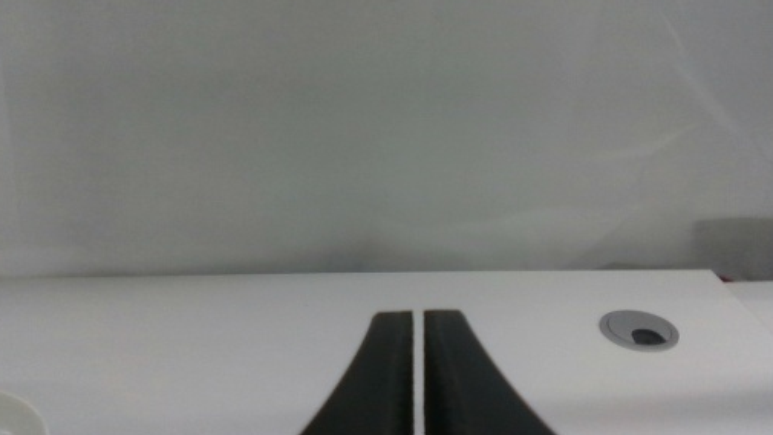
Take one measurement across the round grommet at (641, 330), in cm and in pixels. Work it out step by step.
Physical size ≈ 5.7 cm
Edge pixels: (602, 330), (677, 330)
Size in pixels = 677 − 602 = 75 px
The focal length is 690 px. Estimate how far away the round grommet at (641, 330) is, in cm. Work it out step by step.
Distance from the camera = focal length × physical size / size in pixels = 690 × 5.7 / 75 = 52.4 cm
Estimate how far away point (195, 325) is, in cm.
52.0
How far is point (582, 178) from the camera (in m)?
0.624
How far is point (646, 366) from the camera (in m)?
0.475
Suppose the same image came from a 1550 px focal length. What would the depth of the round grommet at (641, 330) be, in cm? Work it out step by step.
Distance from the camera = focal length × physical size / size in pixels = 1550 × 5.7 / 75 = 117.8 cm
